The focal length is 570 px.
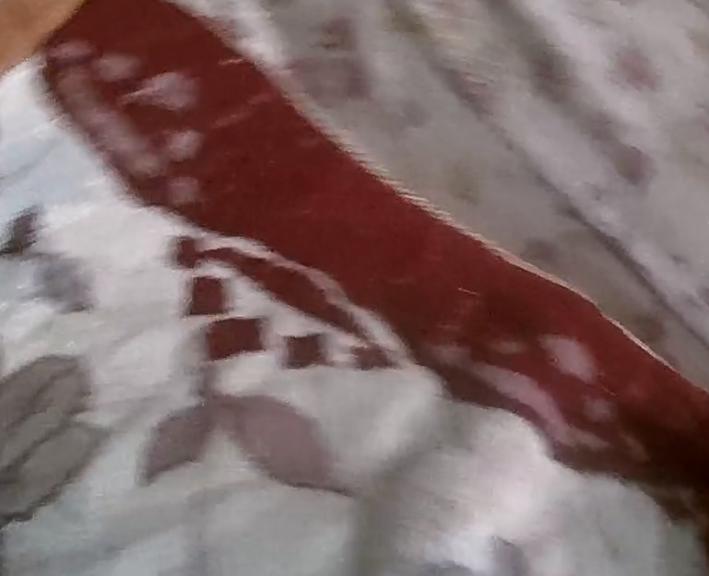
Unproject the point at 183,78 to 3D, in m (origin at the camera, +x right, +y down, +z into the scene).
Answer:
(-0.090, -0.117, 0.284)

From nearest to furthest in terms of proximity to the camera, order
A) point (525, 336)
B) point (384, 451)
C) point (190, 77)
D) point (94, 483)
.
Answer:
point (94, 483), point (384, 451), point (525, 336), point (190, 77)

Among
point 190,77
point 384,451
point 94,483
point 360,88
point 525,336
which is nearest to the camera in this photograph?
point 94,483

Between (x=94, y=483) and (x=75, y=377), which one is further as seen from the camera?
(x=75, y=377)

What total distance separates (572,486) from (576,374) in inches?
2.50

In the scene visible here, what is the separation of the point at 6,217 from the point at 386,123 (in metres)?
0.220

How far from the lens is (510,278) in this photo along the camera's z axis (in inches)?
12.11

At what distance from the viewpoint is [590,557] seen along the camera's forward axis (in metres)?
0.167

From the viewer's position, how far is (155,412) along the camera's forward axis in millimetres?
206

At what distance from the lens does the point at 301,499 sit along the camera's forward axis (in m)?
0.176

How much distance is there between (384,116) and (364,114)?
13 millimetres

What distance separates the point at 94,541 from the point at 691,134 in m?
0.346

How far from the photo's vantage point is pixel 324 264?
0.941ft

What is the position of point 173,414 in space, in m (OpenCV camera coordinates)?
(-0.070, 0.046, 0.206)

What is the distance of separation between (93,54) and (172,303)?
144 millimetres

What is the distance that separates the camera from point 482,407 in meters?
0.208

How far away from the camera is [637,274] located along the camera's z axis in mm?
297

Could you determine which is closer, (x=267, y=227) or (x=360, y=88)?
(x=267, y=227)

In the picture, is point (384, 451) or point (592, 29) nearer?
point (384, 451)

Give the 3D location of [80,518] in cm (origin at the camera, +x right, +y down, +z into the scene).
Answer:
(-9.1, 7.1, 15.9)

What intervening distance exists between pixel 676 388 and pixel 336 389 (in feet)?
0.628

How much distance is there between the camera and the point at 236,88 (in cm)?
30.6

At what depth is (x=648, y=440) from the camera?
22.9 centimetres
